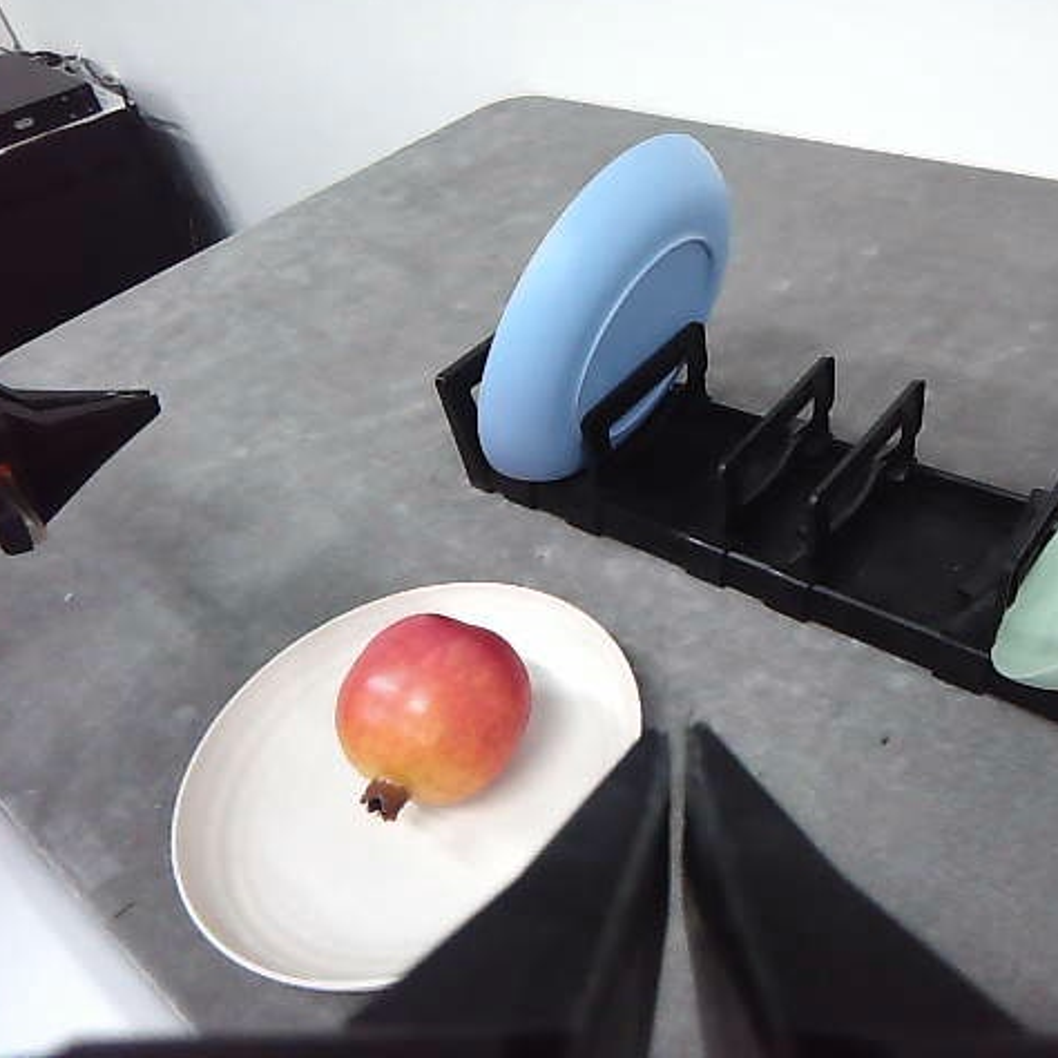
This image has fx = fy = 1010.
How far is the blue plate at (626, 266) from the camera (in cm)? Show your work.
Actual size ≈ 18.1 cm
Opposite edges: (483, 443), (717, 168)
Apparent size = sqrt((717 - 483)^2 + (443 - 168)^2) = 361 px
Distance from the camera = focal length * actual size / apparent size = 1010 * 18.1 / 361 = 50.6 cm
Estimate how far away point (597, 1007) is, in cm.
6.9
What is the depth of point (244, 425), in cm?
69.1
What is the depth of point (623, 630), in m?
0.51
